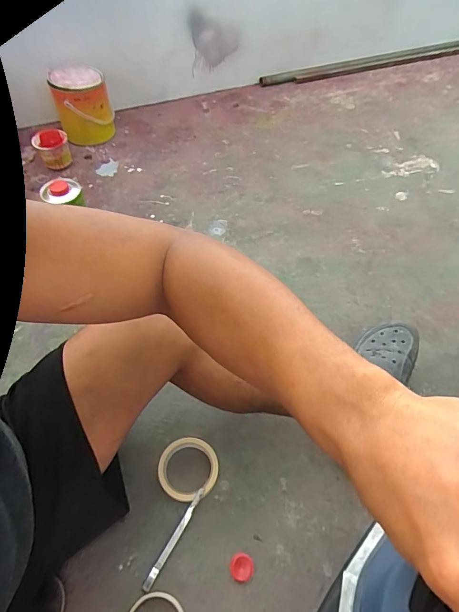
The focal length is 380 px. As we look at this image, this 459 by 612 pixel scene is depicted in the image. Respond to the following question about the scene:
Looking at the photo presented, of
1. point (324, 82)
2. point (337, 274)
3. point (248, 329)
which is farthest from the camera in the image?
point (324, 82)

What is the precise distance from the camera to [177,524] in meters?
0.596

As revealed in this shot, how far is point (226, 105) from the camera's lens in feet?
4.595

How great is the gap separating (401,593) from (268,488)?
0.977 feet

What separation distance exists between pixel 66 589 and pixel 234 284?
0.562 metres

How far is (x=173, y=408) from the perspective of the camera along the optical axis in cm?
70.5

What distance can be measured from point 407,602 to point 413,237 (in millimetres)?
861

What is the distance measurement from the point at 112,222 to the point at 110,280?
0.048 metres

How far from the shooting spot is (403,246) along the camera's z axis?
0.979m

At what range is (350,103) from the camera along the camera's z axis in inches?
54.57

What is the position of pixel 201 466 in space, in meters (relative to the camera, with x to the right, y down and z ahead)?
(-0.047, 0.272, 0.636)

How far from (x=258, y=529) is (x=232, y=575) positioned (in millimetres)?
72

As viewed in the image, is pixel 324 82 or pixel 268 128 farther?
pixel 324 82

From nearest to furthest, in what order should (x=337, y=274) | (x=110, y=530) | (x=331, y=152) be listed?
(x=110, y=530), (x=337, y=274), (x=331, y=152)

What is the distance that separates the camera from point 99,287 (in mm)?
283

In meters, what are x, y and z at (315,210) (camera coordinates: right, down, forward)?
(0.236, -0.262, 1.030)

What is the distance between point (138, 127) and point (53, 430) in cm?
106.7

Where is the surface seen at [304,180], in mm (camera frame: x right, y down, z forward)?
(222, -374, 1119)

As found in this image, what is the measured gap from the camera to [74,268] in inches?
10.71

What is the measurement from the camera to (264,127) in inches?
50.39

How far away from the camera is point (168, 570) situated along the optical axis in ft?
1.855

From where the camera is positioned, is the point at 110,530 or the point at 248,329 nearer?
the point at 248,329

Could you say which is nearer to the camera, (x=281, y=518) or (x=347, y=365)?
(x=347, y=365)
